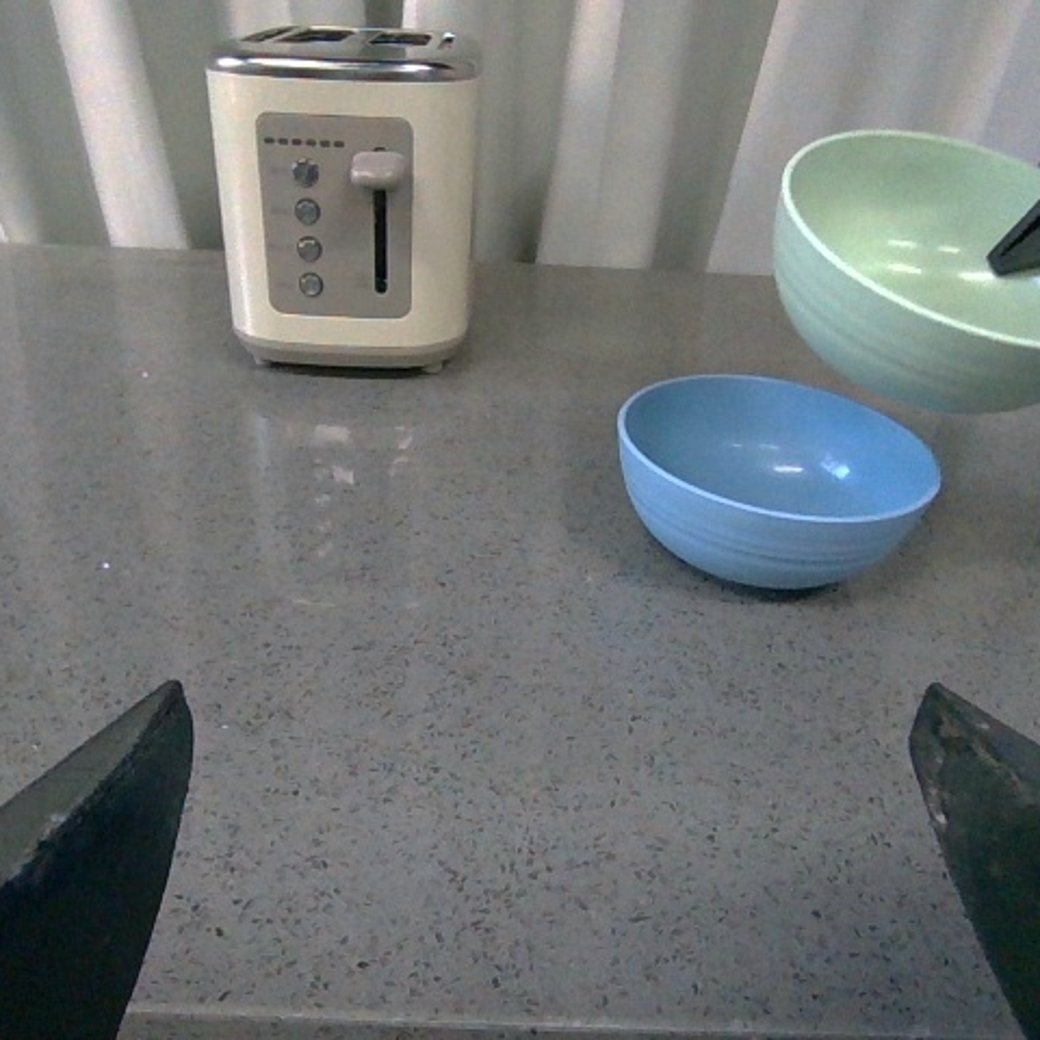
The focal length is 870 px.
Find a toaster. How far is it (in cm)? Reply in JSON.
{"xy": [345, 128], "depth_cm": 46.6}
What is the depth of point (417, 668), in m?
0.325
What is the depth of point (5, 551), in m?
0.384
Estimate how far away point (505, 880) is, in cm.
24.9
